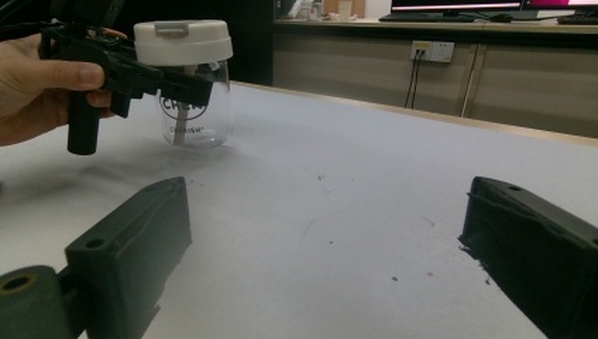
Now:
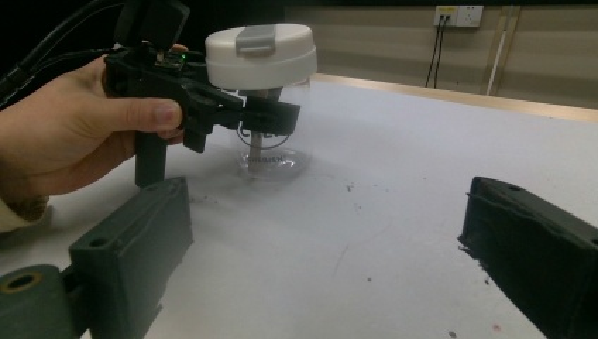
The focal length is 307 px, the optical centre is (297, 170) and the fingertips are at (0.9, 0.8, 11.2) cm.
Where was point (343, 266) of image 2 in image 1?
[310, 233]
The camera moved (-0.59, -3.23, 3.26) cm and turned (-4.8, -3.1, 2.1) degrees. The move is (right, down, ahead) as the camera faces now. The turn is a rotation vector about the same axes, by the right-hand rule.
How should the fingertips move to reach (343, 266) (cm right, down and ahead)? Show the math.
In image 1: (310, 233)
Lens distortion: small
Corrected for the turn = (310, 233) rotated by (4.8, 3.1, -2.1) degrees = (328, 206)
Shift in y = 206 - 266 = -60 px
Pixels from centre = 206 - 170 = 36 px
Depth = (focal length * move down - pixels from centre * move ahead) / shift = (307 * (-3.23) - 36 * 3.26) / (-60) = (-991.61 - 117.36) / (-60) = -1108.97 / (-60) = 18.5 cm
Right of the camera = (x - centre x) * depth / focal length = (343 - 297) * 18.5 / 307 = 2.8 cm
Down from the camera = (y - centre y) * depth / focal length = (266 - 170) * 18.5 / 307 = 5.8 cm
From the fingertips = (right, down, depth) - fingertips = (2.8, 5.8, 18.5) - (0.9, 0.8, 11.2) = (1.9, 5.0, 7.3) cm
Between the fingers? no
